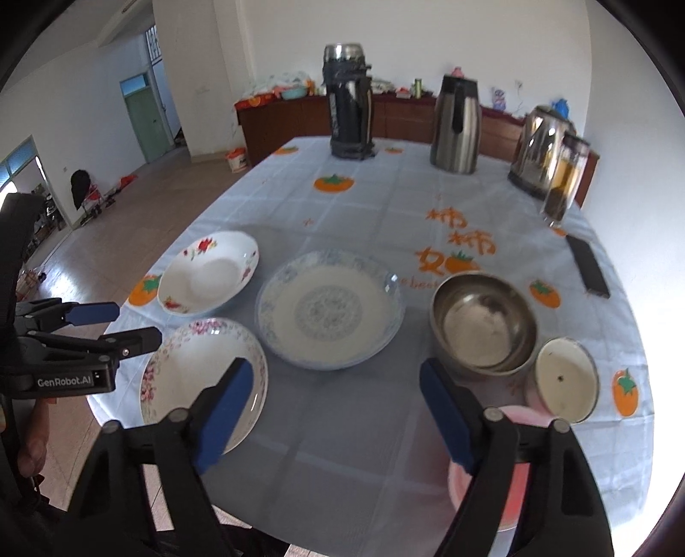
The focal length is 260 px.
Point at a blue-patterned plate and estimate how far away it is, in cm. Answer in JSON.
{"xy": [332, 308], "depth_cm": 32.8}
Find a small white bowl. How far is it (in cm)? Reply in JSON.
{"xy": [215, 268], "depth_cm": 40.3}
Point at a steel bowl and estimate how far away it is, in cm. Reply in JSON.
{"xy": [483, 325], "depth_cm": 26.0}
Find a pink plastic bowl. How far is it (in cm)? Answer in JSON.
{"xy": [519, 414], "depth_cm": 17.4}
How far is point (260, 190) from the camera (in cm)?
57.5
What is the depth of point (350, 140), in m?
0.604
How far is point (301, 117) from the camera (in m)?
2.122
